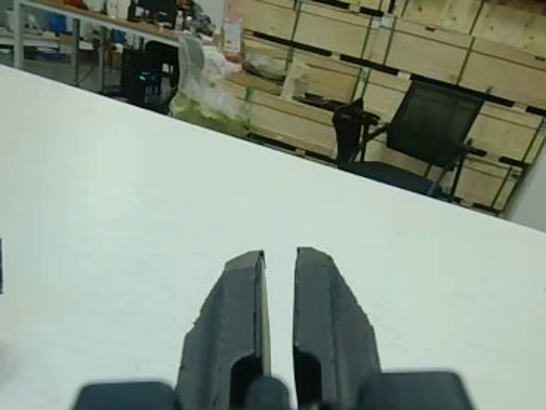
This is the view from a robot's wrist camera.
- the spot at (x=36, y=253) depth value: 26.4 cm.
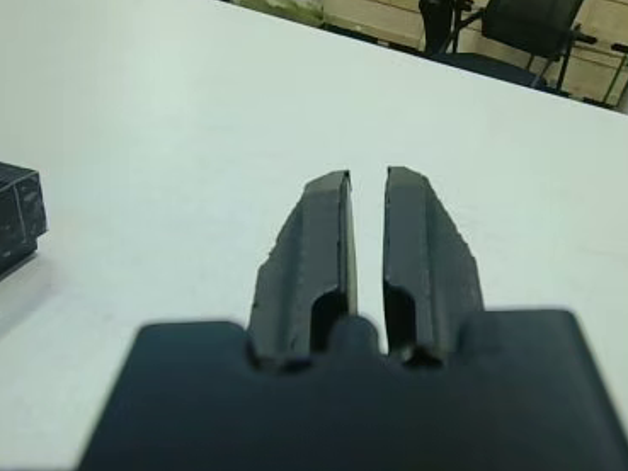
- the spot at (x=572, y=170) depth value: 37.7 cm.
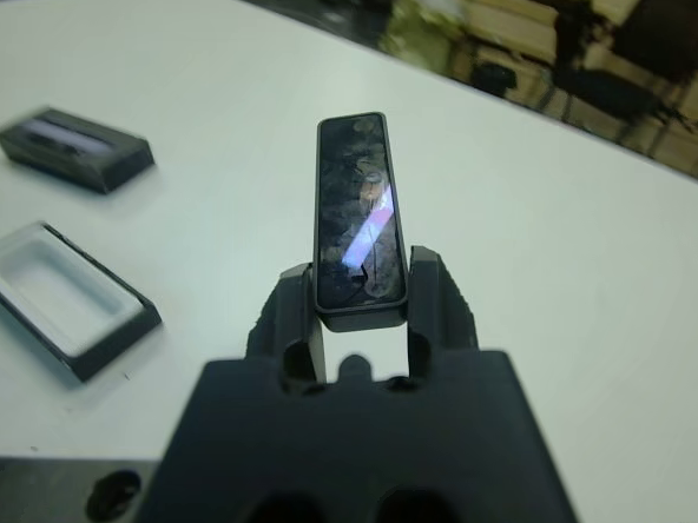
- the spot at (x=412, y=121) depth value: 43.8 cm.
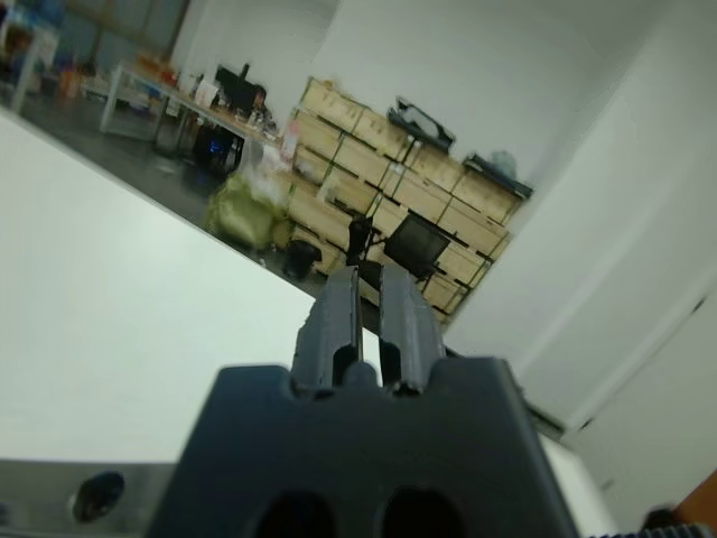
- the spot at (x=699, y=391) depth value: 201.9 cm.
